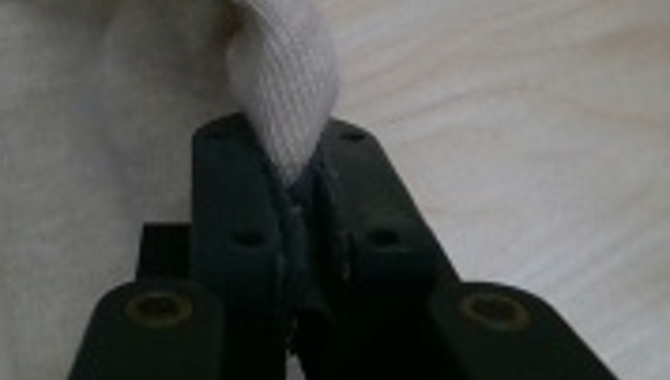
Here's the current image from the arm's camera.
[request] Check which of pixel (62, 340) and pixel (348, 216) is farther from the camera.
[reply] pixel (62, 340)
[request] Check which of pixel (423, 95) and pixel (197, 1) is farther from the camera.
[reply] pixel (423, 95)
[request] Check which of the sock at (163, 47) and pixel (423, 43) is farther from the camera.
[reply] pixel (423, 43)
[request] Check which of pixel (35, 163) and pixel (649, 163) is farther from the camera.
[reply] pixel (649, 163)
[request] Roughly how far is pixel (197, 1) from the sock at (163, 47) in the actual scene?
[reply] 12mm
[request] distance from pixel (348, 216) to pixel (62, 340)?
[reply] 70mm
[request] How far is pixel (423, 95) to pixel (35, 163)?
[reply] 75mm
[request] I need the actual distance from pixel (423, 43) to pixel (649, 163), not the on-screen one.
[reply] 52mm
